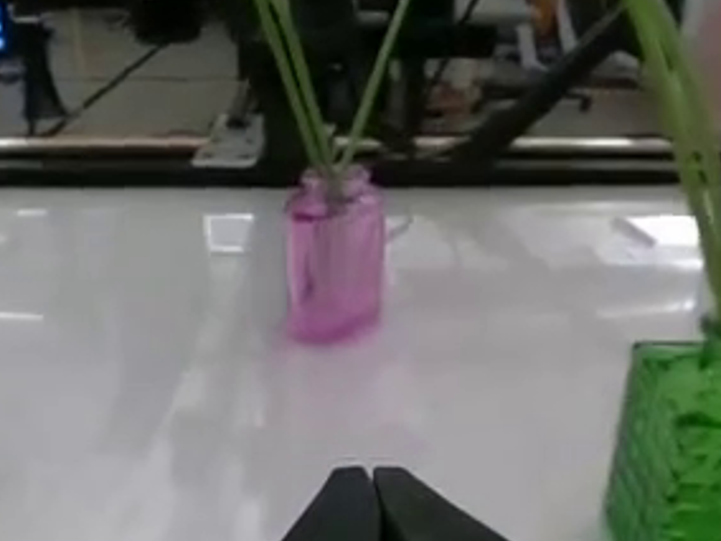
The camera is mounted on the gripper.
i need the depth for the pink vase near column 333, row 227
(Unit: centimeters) Approx. 41 cm
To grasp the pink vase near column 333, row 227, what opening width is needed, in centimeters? Approx. 5 cm
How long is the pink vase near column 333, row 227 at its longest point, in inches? Approx. 3 in
